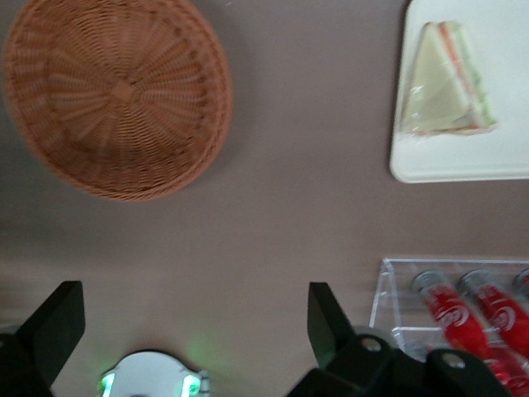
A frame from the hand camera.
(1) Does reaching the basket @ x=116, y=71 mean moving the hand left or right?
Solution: Looks like left.
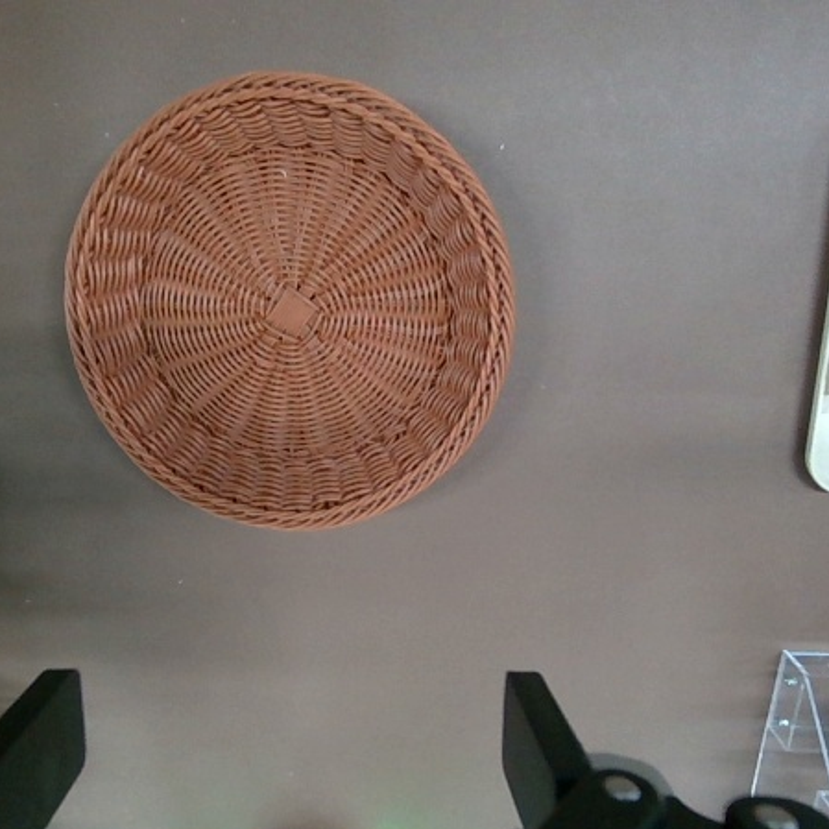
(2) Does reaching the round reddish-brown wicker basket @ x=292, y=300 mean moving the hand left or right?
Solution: Looks like left.
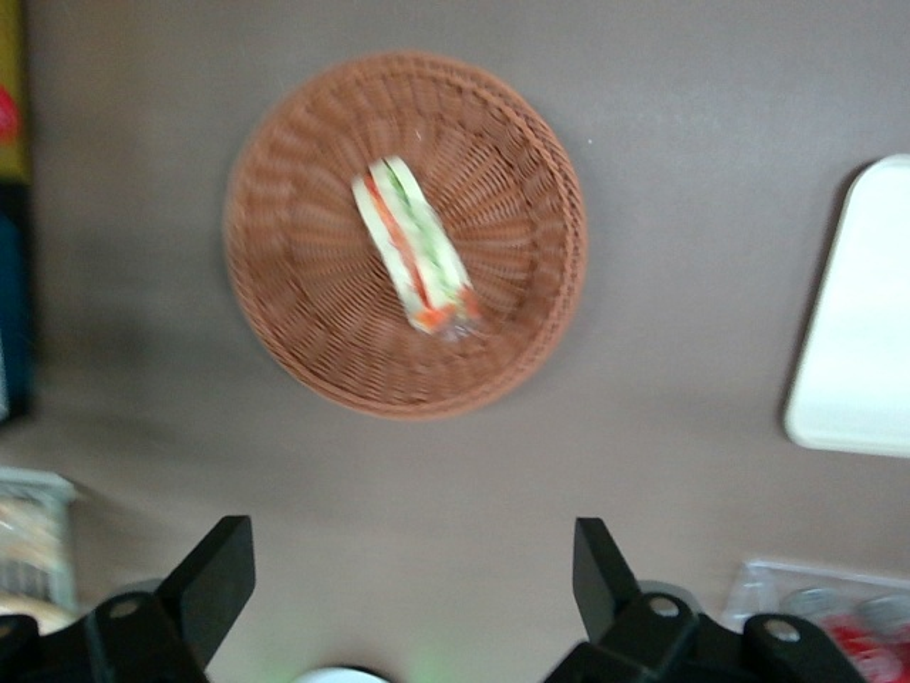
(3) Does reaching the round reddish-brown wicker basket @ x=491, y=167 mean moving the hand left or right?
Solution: Looks like right.
